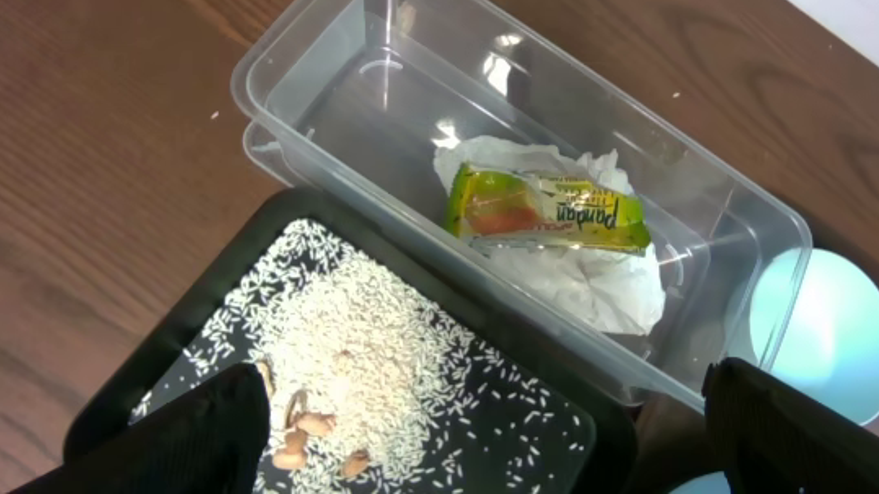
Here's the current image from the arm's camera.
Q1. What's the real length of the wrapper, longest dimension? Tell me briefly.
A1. The overall length of the wrapper works out to 13.3 centimeters.

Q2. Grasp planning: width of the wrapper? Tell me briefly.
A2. The width across the wrapper works out to 4.8 centimeters.

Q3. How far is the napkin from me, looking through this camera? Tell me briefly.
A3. The distance between the lens and the napkin is 36.0 centimeters.

